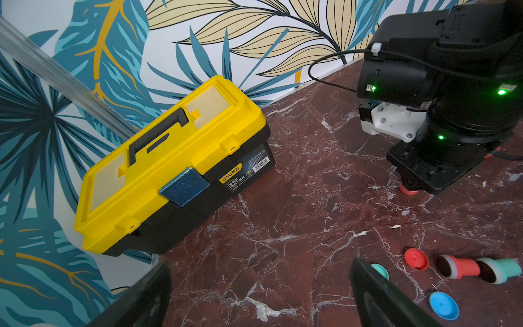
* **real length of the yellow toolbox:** 353 mm.
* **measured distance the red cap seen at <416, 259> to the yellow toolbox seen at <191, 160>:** 366 mm.
